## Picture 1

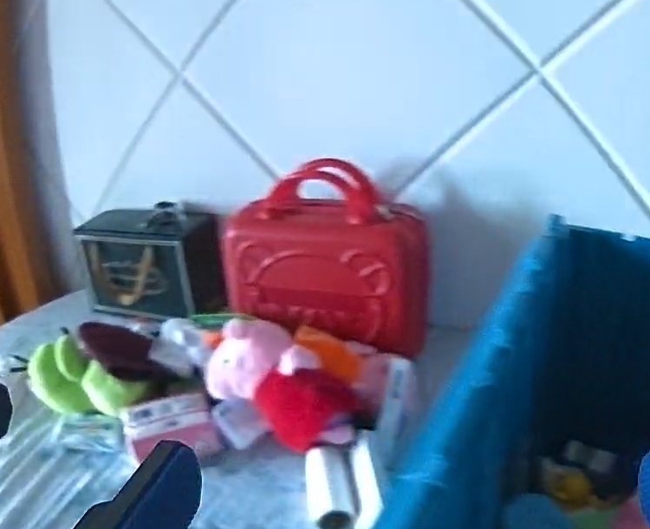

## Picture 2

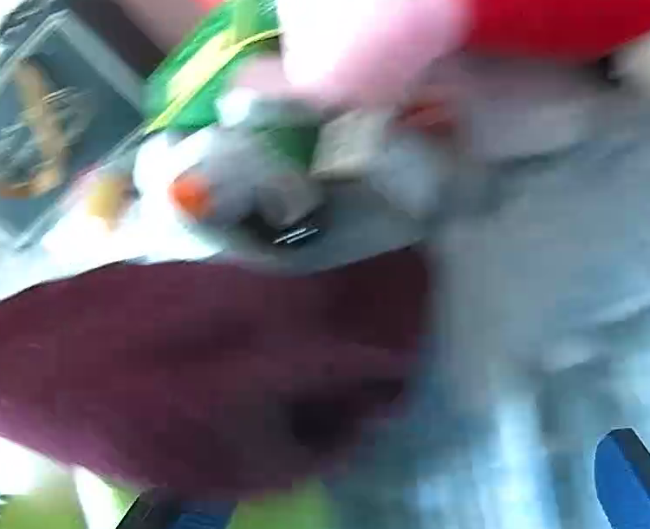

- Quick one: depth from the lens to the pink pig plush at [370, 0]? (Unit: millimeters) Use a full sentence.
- The estimated depth of the pink pig plush at [370, 0] from the camera is 213 millimetres.
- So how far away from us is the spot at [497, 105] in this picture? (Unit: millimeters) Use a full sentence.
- The range from the camera to the spot at [497, 105] is 244 millimetres.
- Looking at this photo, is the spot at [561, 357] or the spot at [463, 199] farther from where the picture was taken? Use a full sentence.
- For the spot at [561, 357] versus the spot at [463, 199], the deeper object is the spot at [463, 199].
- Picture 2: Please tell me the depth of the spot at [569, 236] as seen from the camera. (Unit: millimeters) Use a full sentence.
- In camera coordinates, the spot at [569, 236] has a depth of 228 millimetres.
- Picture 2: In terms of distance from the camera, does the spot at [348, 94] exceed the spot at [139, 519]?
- yes
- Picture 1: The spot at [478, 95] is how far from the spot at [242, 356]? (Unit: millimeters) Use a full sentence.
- From the spot at [242, 356] to the spot at [478, 95] it is 489 millimetres.
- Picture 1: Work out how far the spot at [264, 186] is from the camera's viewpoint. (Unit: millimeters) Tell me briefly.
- The spot at [264, 186] is at a depth of 918 millimetres.
